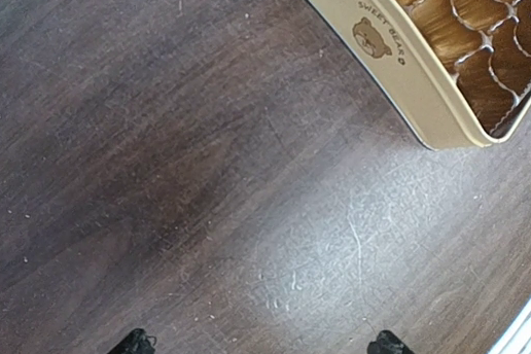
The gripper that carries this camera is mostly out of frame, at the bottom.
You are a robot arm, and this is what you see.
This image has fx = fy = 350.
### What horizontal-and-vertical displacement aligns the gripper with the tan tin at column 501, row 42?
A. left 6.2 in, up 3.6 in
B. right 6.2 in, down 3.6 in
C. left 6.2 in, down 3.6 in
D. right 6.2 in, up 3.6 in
D.

